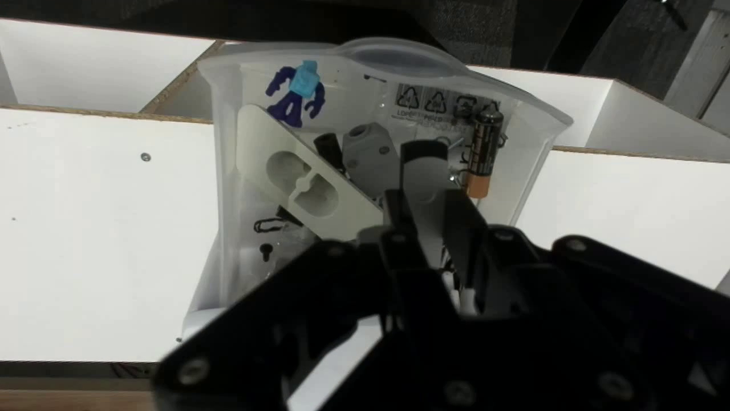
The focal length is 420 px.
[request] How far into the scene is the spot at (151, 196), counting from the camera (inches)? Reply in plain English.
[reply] The z-distance from the camera to the spot at (151, 196) is 14.1 inches.
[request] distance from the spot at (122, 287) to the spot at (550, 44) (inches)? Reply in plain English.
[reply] A straight line from the spot at (122, 287) to the spot at (550, 44) would be 35.9 inches long.
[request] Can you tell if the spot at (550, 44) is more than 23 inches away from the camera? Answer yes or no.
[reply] yes
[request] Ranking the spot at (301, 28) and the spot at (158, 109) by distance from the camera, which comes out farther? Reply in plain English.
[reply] Seen from the camera, of the spot at (301, 28) and the spot at (158, 109) the further one is the spot at (301, 28).
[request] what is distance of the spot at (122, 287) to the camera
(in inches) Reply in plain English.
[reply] The spot at (122, 287) appears at a camera distance of 16.1 inches.
